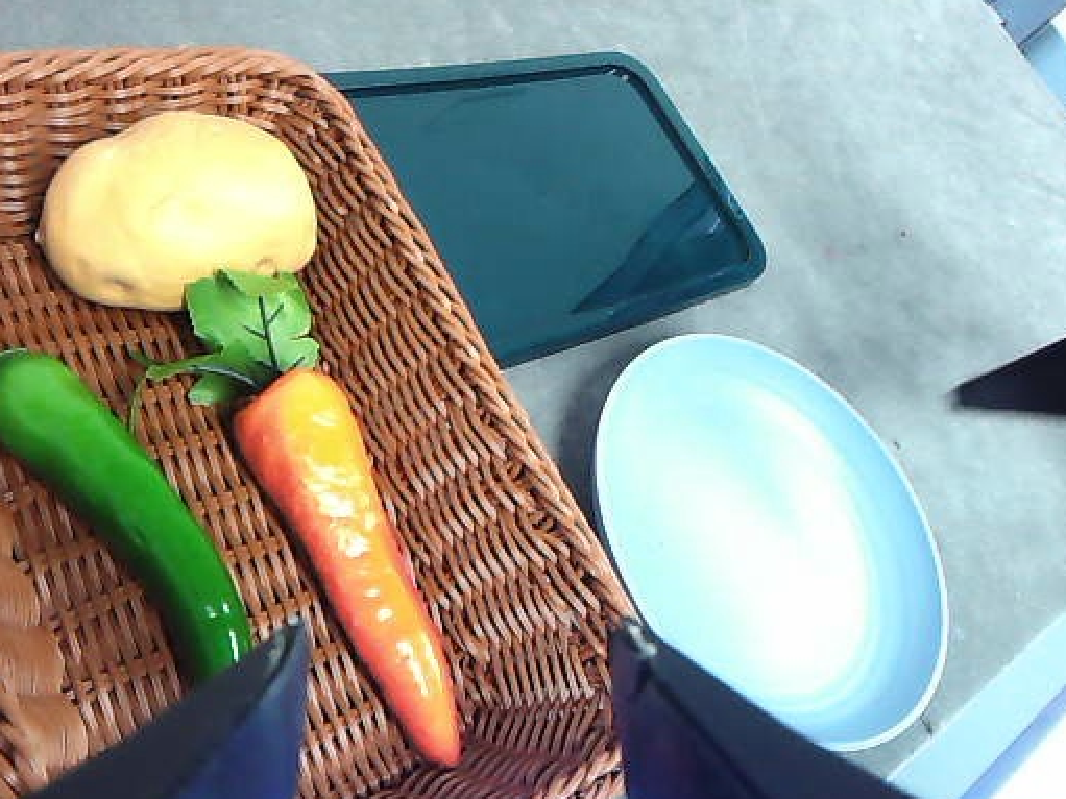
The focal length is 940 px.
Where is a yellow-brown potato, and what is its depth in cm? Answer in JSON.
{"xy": [178, 209], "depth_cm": 30.3}
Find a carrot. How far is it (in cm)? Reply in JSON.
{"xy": [345, 553], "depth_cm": 30.7}
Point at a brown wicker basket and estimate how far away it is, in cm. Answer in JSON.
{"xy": [489, 482], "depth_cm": 33.6}
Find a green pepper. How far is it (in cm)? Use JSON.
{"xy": [115, 491], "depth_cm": 28.2}
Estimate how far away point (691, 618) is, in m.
0.407
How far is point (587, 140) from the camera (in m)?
0.524
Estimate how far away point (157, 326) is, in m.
0.345
